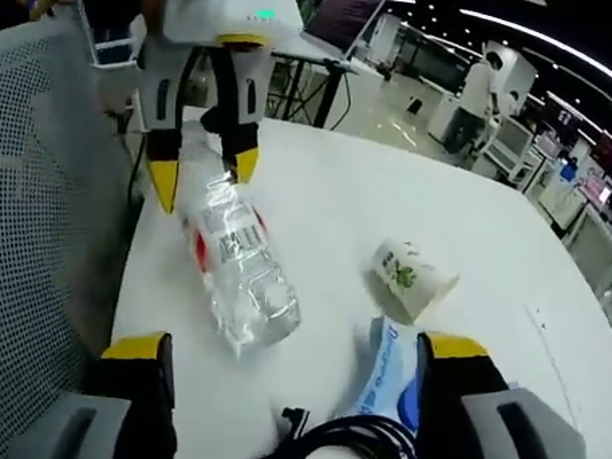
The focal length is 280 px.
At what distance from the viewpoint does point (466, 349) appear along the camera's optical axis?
0.280ft

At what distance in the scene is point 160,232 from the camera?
0.856 ft

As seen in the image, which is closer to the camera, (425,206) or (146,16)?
(146,16)

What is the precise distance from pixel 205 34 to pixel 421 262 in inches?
10.23

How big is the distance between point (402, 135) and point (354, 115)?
61.82 inches

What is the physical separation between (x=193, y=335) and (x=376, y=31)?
6.277 metres

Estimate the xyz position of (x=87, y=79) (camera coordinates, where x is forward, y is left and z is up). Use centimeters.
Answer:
(16.8, 19.2, 13.1)

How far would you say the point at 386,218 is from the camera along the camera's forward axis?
0.413 metres

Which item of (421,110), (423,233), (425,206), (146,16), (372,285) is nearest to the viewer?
(146,16)

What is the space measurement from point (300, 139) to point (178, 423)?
1.587ft

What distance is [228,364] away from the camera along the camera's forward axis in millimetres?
195

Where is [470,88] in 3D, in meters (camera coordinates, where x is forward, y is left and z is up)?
(2.792, -2.090, 1.718)

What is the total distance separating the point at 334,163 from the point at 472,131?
11.362 ft

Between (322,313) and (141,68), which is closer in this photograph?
(141,68)

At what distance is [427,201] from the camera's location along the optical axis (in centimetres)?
50.9

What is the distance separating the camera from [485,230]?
1.690ft

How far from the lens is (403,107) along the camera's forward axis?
14.094 ft

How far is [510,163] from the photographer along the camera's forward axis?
223.8cm

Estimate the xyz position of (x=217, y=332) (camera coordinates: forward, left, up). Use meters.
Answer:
(0.211, 0.070, -0.084)

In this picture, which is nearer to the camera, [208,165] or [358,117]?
[208,165]

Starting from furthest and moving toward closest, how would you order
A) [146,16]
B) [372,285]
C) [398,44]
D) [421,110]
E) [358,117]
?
[398,44]
[421,110]
[358,117]
[372,285]
[146,16]

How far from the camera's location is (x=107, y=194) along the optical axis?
0.212m

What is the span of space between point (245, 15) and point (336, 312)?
24.9cm
